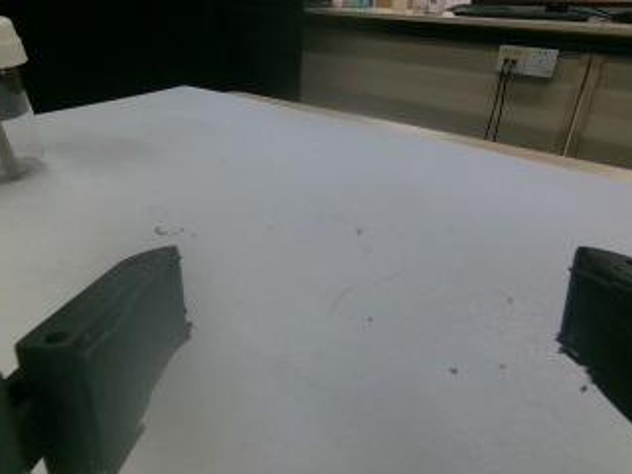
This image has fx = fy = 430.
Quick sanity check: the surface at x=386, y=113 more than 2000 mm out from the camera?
no
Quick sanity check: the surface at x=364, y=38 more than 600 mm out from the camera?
yes
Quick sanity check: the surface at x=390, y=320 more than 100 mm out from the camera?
yes
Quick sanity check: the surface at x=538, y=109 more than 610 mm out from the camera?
yes
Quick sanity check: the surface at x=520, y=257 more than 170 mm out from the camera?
yes
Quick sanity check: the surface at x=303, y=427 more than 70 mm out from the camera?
yes
